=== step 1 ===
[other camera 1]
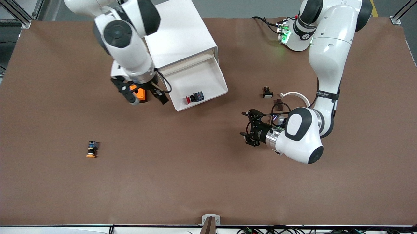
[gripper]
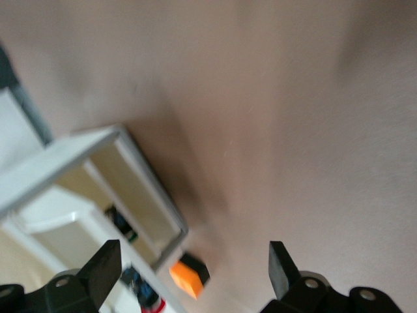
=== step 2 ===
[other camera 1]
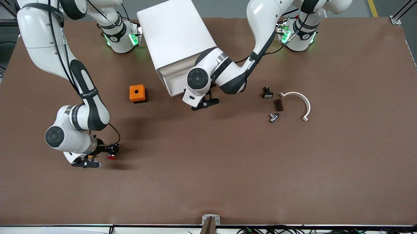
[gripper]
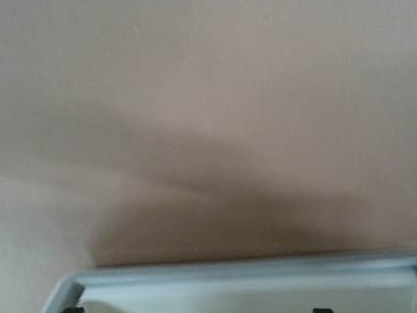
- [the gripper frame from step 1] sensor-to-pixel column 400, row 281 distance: 28 cm
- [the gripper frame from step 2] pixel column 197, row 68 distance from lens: 23 cm
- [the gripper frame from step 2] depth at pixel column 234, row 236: 28 cm
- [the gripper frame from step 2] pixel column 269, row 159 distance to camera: 25 cm
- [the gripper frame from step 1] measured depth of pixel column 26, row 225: 36 cm
